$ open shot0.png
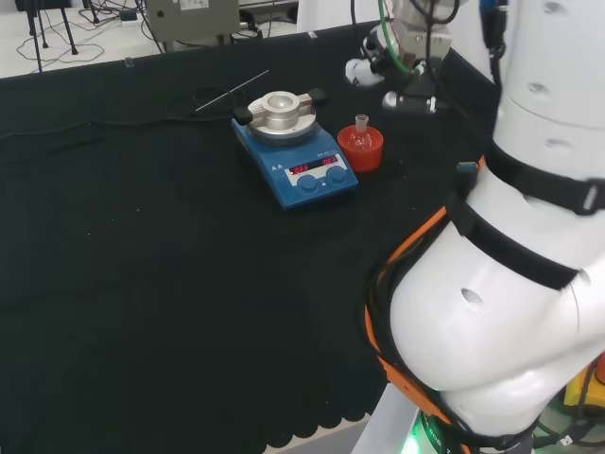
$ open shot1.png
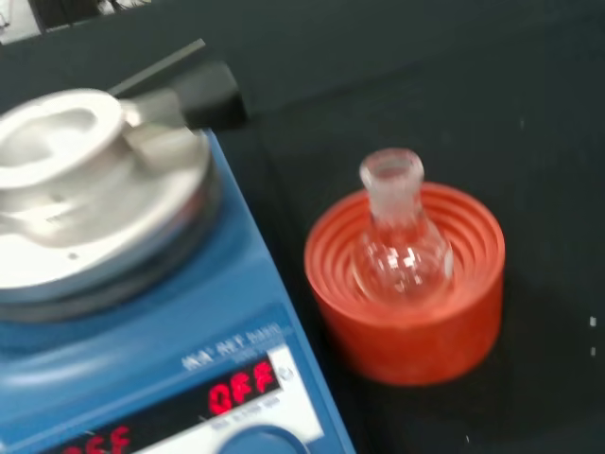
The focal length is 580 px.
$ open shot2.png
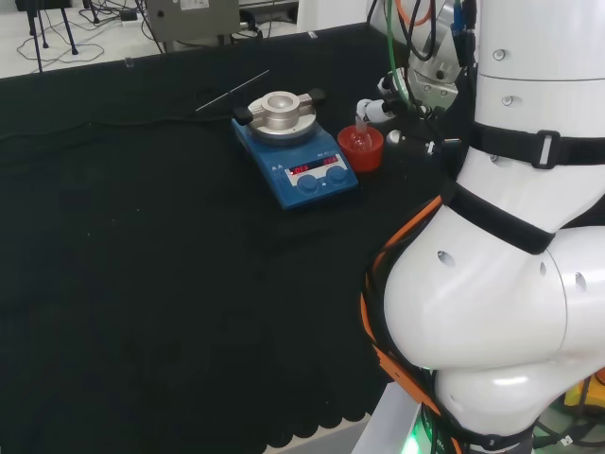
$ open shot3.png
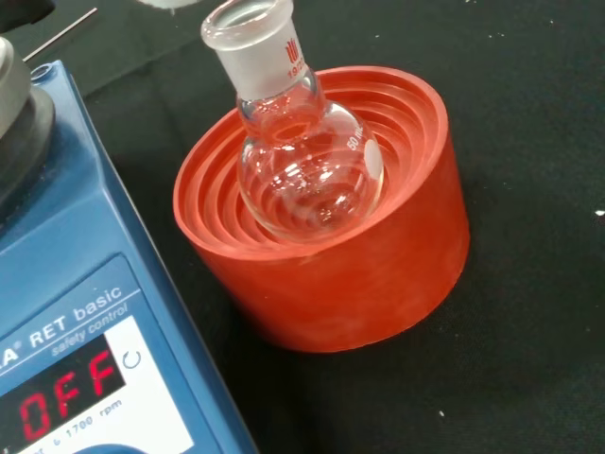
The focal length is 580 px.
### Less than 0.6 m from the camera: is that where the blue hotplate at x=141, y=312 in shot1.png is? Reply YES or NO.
YES.

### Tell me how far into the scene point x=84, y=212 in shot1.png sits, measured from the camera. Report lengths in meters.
The depth is 0.262 m.

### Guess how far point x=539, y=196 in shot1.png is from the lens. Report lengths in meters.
0.353 m, roughly.

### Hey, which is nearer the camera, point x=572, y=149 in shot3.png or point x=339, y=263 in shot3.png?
Should be point x=339, y=263 in shot3.png.

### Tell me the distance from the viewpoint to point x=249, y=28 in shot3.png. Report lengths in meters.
About 0.155 m.

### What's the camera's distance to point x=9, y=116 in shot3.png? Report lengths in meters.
I'd say 0.198 m.

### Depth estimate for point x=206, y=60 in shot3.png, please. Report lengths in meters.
About 0.374 m from the camera.

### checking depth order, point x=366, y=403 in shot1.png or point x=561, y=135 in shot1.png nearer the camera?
Point x=366, y=403 in shot1.png is closest.

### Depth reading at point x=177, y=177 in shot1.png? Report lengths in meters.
0.281 m.

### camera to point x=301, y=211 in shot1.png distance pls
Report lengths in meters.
I'd say 0.383 m.

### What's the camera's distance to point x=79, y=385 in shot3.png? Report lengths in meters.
0.149 m or so.

